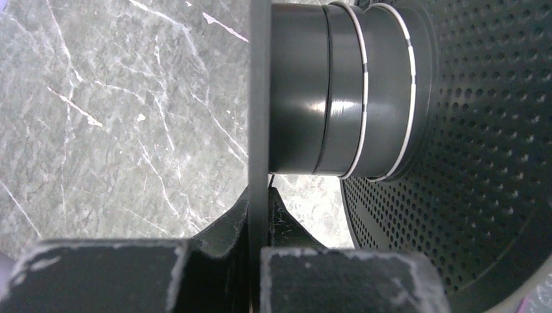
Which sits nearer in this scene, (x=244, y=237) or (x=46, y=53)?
(x=244, y=237)

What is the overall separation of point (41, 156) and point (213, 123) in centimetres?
29.0

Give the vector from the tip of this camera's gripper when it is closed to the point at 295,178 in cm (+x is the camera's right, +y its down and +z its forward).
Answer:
(3.5, 1.3, 26.5)

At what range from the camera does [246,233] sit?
0.087 m

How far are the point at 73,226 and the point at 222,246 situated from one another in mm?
501

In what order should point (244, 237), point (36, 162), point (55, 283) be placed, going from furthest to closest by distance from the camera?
1. point (36, 162)
2. point (244, 237)
3. point (55, 283)

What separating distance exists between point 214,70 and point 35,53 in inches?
11.24

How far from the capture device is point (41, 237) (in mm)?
459

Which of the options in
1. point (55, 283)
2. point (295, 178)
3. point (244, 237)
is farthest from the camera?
point (295, 178)

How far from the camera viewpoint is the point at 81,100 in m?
0.432

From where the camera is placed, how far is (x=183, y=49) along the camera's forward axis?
1.354 feet

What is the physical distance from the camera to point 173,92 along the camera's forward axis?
1.376 feet

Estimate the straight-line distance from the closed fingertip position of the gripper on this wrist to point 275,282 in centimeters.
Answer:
11.8

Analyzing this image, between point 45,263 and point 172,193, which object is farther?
point 172,193

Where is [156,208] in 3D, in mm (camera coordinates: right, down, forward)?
(-186, 78, 438)

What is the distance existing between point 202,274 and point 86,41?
0.510 m

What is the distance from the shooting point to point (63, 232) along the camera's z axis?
1.493 ft

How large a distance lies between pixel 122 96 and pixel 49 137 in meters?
0.140

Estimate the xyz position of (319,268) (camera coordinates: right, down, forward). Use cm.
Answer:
(0.5, 1.3, 3.3)

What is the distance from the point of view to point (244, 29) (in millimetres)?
403

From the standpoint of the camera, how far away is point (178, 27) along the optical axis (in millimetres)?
410

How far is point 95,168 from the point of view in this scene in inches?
17.34

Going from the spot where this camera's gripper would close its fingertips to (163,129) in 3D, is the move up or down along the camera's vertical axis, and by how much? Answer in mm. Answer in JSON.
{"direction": "up", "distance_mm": 61}

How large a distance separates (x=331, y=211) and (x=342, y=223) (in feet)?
0.079

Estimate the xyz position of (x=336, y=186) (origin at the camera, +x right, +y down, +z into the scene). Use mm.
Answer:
(90, 41, 411)

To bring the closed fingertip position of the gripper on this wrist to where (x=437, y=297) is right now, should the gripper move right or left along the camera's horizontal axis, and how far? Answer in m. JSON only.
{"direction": "right", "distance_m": 0.025}
